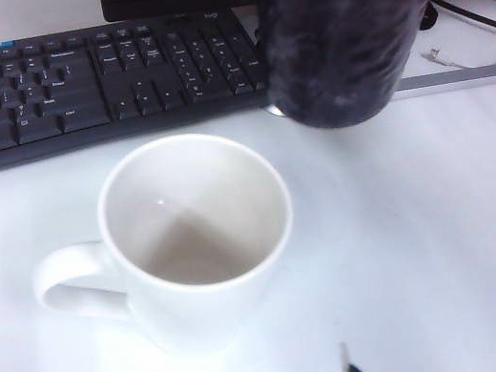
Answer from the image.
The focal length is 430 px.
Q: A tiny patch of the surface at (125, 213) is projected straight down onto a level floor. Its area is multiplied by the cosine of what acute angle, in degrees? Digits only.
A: 84
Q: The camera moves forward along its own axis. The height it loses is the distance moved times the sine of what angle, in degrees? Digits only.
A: 53
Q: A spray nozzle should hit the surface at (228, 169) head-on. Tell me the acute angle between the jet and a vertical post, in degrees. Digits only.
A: 80
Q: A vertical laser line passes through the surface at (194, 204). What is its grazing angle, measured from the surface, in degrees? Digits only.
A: 4
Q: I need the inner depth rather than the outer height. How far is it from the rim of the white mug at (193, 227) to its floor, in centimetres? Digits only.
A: 11.4
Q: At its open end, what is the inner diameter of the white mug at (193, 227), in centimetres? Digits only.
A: 7.8
